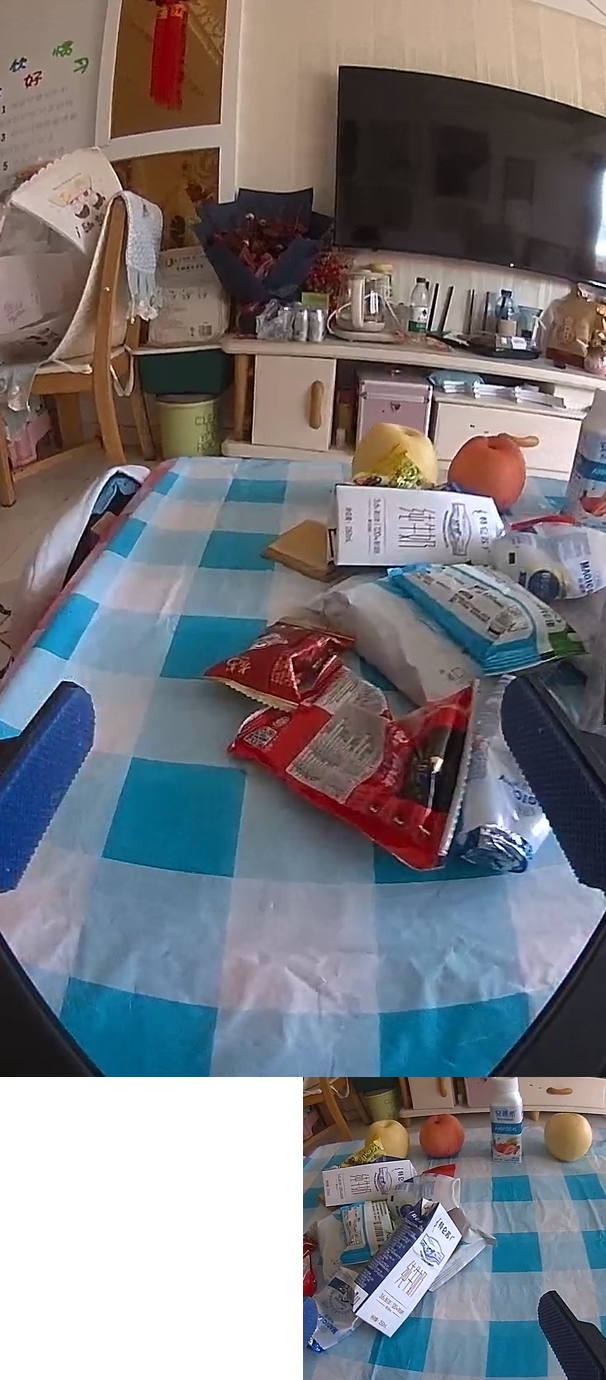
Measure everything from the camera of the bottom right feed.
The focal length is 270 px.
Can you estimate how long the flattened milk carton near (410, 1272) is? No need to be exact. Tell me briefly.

131 millimetres end to end.

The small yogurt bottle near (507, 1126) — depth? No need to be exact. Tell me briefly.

Estimated at 377 millimetres.

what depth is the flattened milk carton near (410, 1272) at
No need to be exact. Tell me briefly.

Estimated at 249 millimetres.

